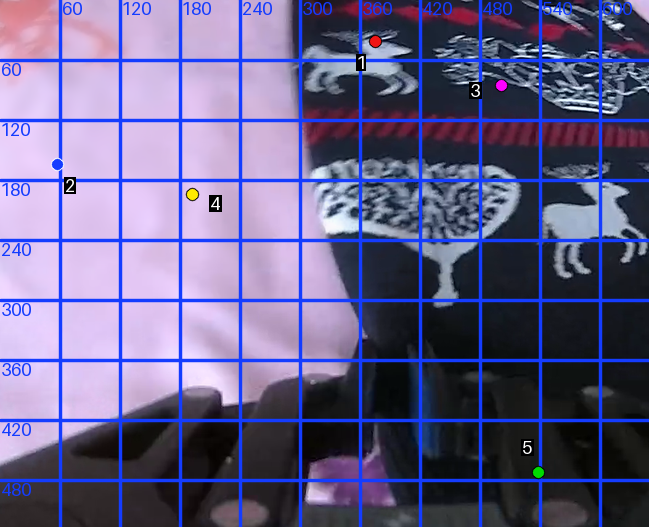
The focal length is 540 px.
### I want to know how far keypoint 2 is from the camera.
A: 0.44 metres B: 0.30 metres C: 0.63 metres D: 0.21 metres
D: 0.21 metres

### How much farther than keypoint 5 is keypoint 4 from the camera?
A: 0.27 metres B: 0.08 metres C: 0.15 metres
C: 0.15 metres

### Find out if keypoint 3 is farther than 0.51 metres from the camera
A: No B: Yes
A: No

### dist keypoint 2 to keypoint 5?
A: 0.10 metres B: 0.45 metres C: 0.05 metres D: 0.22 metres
D: 0.22 metres

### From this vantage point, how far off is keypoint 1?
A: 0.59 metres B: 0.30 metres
B: 0.30 metres

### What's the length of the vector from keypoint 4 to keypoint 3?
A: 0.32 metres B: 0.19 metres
B: 0.19 metres

